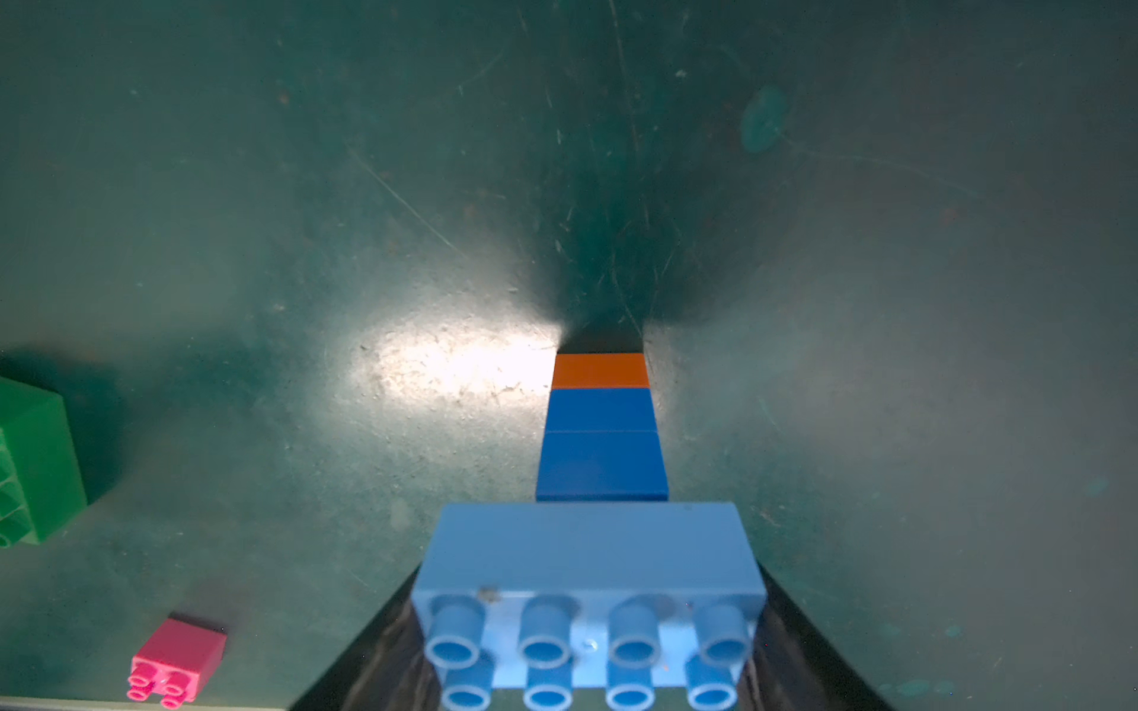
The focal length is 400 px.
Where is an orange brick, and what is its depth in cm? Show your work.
Location: (578, 368)
Edge pixels: (554, 371), (646, 370)
Size in pixels = sqrt((646 - 554)^2 + (371 - 370)^2) = 92 px
Physical size: about 3.1 cm
Depth = focal length * physical size / size in pixels = 400 * 3.1 / 92 = 13.5 cm
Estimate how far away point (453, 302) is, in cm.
14.0
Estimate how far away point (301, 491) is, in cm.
18.2
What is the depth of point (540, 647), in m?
0.071
